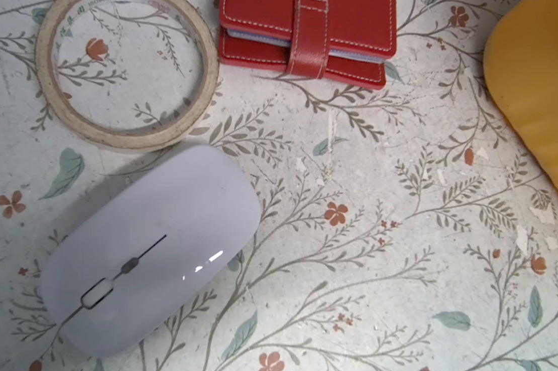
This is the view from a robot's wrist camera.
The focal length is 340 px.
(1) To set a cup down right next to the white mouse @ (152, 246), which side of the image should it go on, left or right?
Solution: left
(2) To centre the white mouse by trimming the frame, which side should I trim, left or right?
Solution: right
